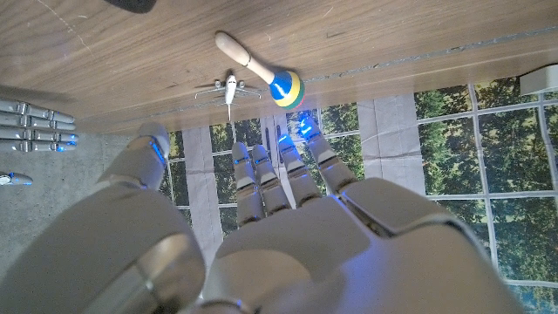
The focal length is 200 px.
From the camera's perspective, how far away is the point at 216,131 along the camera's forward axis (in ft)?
2.536

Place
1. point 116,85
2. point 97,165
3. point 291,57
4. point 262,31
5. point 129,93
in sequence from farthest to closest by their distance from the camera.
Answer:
point 97,165 > point 129,93 > point 116,85 > point 291,57 > point 262,31

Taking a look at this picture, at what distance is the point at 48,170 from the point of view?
24.19 inches

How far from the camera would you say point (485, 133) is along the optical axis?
493mm

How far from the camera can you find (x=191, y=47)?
239 mm

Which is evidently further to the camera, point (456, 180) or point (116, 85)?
point (456, 180)

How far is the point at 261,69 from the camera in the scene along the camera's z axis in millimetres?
269

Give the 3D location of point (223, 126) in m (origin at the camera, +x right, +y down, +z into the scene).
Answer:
(-0.198, -0.127, 0.760)

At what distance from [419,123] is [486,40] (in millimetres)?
276

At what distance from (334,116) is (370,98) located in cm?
10.9

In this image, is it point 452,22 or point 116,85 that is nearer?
point 452,22

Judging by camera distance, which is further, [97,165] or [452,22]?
[97,165]

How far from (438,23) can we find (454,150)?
0.412 metres

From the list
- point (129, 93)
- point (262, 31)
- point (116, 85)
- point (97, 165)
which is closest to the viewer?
point (262, 31)

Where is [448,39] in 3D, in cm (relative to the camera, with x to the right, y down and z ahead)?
(24.4, -15.7, 27.4)

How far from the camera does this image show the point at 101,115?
1.646 feet

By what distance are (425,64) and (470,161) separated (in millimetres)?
322

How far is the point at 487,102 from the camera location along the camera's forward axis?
19.29 inches

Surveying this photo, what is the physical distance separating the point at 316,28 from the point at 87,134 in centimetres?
88.2

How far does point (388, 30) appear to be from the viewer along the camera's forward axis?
0.788ft

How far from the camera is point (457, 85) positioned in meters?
0.509

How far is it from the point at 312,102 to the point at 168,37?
39.9 cm

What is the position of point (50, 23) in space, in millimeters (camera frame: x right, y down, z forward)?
(-211, -119, 184)
